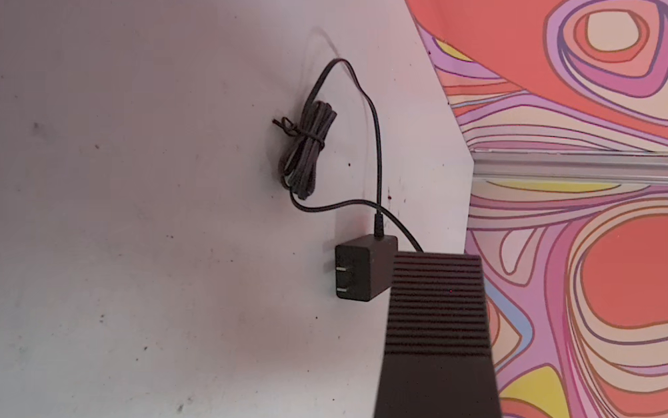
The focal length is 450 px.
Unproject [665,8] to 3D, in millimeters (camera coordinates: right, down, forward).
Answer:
(303, -174, 379)

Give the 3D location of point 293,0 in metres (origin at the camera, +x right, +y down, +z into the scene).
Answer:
(-0.017, -0.101, 0.262)

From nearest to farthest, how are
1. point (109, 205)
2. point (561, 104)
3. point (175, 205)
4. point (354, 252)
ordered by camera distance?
point (109, 205), point (175, 205), point (354, 252), point (561, 104)

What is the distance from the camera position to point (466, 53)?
0.51 metres

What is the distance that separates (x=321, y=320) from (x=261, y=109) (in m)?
0.13

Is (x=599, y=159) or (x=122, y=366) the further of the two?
(x=599, y=159)

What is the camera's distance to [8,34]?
0.15 m

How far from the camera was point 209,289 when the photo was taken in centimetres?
21.1

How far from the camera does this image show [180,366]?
0.20 meters

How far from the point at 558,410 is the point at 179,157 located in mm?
603

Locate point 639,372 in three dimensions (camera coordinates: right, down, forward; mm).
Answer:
(424, 211, 532)

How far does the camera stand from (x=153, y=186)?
0.19 meters

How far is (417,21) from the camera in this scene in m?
0.48

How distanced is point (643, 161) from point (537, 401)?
0.37 meters

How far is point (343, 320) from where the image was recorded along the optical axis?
0.32 meters

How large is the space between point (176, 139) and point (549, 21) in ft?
1.28

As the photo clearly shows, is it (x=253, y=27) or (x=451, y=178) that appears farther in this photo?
(x=451, y=178)

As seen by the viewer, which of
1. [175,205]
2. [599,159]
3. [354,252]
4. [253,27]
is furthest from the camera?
[599,159]

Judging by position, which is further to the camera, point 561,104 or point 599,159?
point 599,159

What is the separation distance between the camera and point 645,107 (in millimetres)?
510

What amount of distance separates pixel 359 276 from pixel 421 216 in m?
0.18

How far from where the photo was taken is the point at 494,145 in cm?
68.4

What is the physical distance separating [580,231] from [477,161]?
19.5cm
